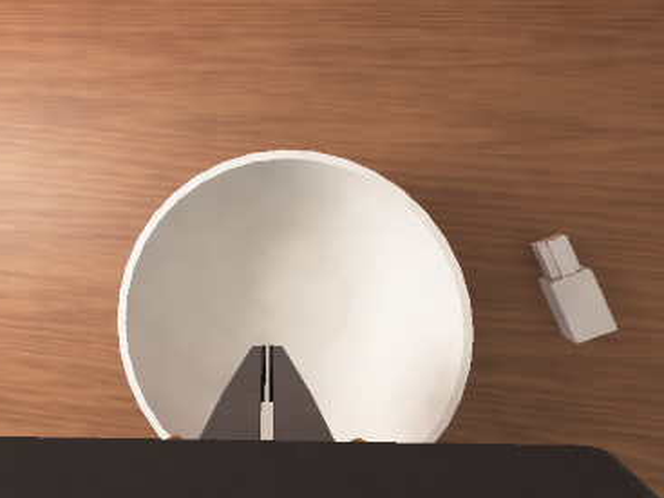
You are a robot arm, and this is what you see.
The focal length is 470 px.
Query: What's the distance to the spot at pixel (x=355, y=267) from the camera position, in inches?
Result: 8 in
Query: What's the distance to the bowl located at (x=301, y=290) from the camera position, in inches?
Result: 8 in
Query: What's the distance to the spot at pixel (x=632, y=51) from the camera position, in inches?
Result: 8 in
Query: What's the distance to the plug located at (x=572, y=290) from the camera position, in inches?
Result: 8 in
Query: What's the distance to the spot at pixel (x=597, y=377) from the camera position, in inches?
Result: 9 in
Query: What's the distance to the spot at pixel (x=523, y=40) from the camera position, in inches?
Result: 8 in
